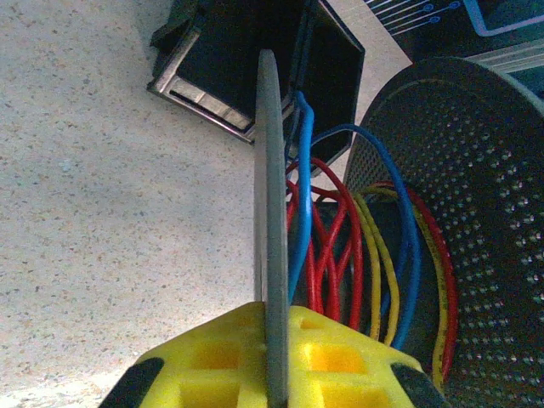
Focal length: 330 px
**distance the spot at pixel (155, 145) and the spot at pixel (31, 348)
[A] 18.9cm
[B] 41.1cm**
[A]

**Depth to the spot at pixel (240, 21), please.
[A] 15.4cm
[B] 24.0cm
[C] 37.5cm
[D] 58.6cm**
[C]

**Need depth of the spot at pixel (169, 298) from the camera.
[A] 32.3cm
[B] 80.5cm
[C] 51.0cm
[D] 20.5cm**
[A]

